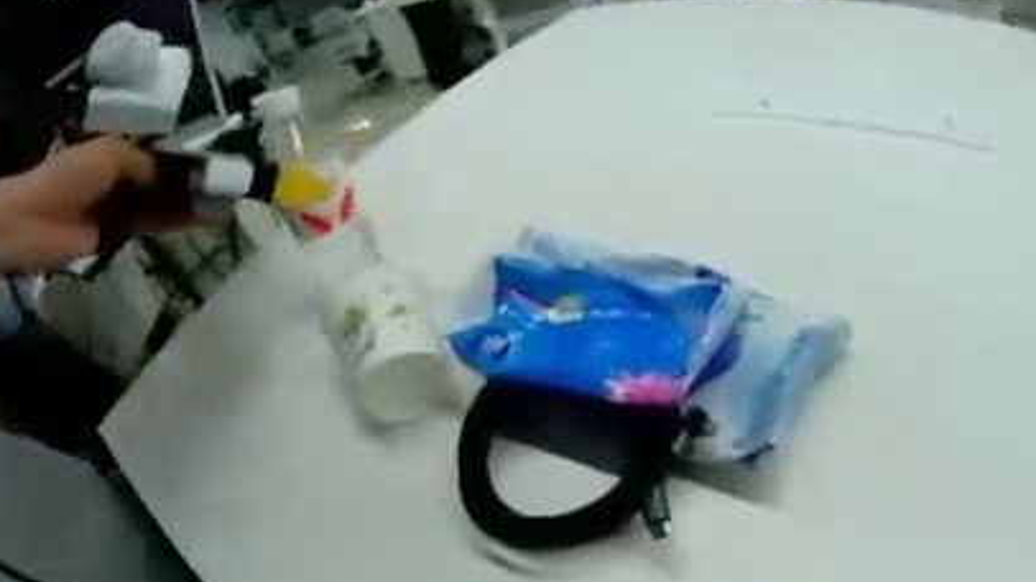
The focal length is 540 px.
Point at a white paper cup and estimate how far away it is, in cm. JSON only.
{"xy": [378, 322], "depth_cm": 30.5}
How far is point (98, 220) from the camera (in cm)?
26.9
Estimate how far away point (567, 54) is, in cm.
76.5
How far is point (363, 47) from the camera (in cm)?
387.1
